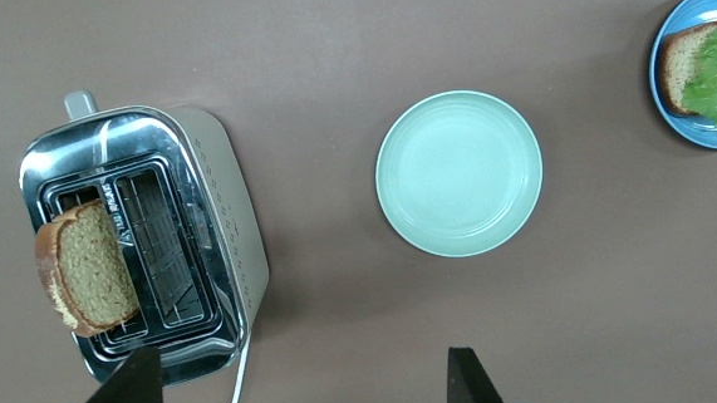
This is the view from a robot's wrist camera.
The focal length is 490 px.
Prompt: Sweeping your gaze up the frame from its lower edge, which would you notice first, the bread slice near 86,278 or the toaster near 161,168?
Response: the bread slice

Prompt: Where would the toaster near 161,168 land, top or bottom, once the image is given a quarter-turn counterclockwise?
Response: bottom

